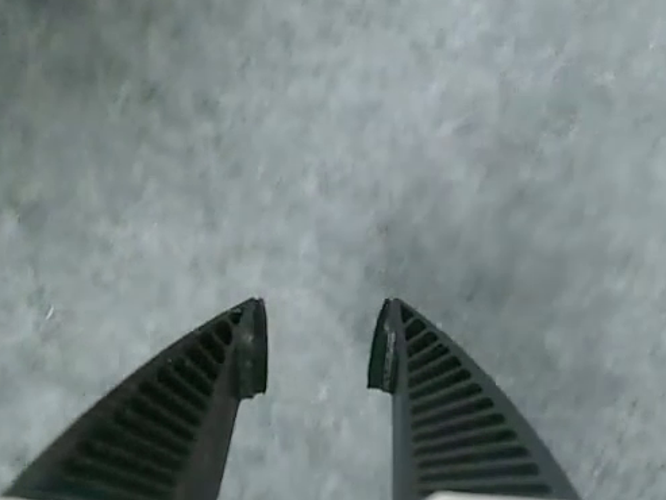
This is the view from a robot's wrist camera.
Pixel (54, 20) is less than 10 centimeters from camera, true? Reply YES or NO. NO
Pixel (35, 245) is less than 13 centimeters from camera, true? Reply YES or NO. NO
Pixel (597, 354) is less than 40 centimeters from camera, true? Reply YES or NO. YES
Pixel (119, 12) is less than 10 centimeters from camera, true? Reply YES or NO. NO
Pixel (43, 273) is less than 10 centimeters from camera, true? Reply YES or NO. NO
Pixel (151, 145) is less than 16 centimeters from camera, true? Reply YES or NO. NO
